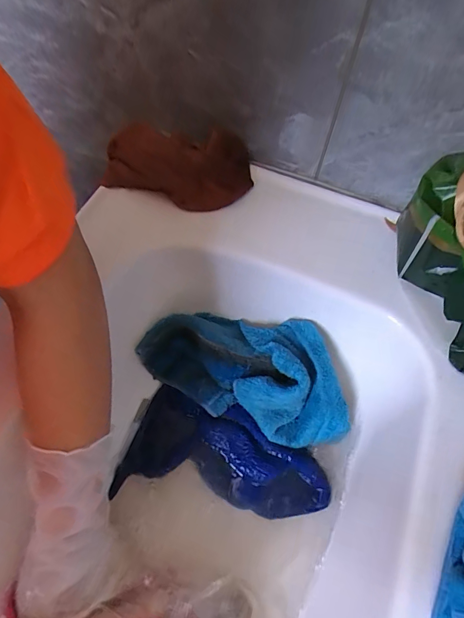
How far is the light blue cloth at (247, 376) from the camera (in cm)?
39.1
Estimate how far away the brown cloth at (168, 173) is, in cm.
40.4
